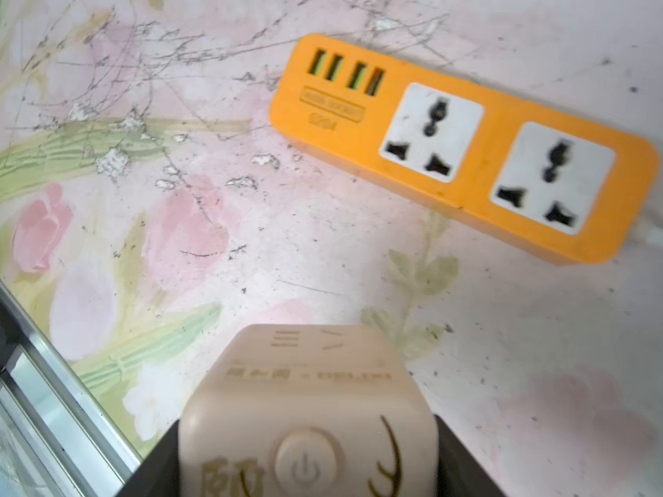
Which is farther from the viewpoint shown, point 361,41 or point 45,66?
point 45,66

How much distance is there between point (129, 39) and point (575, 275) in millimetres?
306

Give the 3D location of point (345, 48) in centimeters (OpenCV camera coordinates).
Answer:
(0.6, -9.1, 16.9)

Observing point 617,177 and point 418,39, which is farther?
point 418,39

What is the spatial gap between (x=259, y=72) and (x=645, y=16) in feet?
0.635

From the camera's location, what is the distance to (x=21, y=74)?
0.263m

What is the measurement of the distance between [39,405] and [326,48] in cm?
29.3

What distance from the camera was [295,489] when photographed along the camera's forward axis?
73 millimetres

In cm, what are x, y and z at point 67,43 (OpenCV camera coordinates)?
(-20.6, -14.9, 25.2)

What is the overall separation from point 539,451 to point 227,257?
182 millimetres

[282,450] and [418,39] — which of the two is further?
[418,39]

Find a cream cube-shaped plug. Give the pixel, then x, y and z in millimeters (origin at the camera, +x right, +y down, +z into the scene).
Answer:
(305, 391), at (-6, 28, 76)

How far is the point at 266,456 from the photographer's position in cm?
7.3

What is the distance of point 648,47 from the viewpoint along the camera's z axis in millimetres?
170

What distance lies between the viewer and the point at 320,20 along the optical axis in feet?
0.676

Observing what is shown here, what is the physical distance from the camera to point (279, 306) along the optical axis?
0.667ft

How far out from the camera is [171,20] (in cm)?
23.1

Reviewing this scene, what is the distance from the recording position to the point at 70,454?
0.229 m
